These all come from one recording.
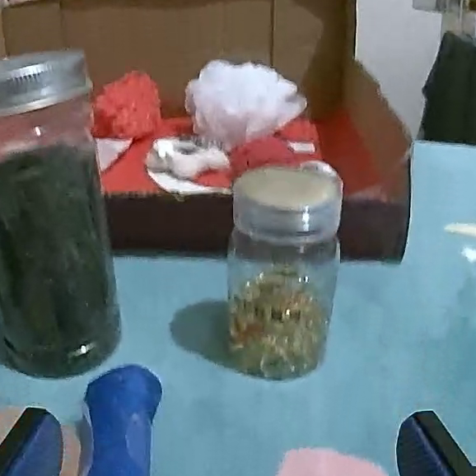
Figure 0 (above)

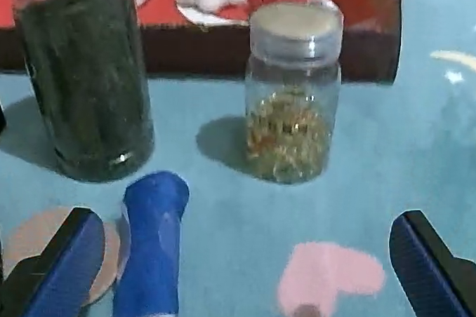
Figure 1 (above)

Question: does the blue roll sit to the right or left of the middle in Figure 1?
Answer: Left

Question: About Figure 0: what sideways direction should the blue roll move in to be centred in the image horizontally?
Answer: Right

